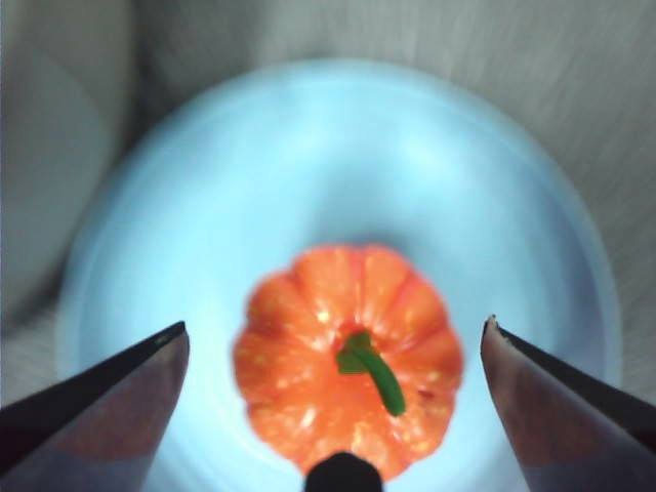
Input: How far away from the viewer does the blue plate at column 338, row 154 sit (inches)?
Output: The blue plate at column 338, row 154 lies at roughly 7.9 inches from the camera.
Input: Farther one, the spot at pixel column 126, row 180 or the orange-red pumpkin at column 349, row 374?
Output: Of the pair the spot at pixel column 126, row 180 and the orange-red pumpkin at column 349, row 374, the one farther out is the spot at pixel column 126, row 180.
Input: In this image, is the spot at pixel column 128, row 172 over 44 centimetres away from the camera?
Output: no
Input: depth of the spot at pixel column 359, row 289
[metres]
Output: The spot at pixel column 359, row 289 has a depth from the camera of 0.141 metres.
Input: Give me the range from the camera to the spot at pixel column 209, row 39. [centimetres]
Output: The depth of the spot at pixel column 209, row 39 is 21.7 centimetres.
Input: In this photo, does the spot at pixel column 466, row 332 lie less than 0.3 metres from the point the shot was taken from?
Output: yes
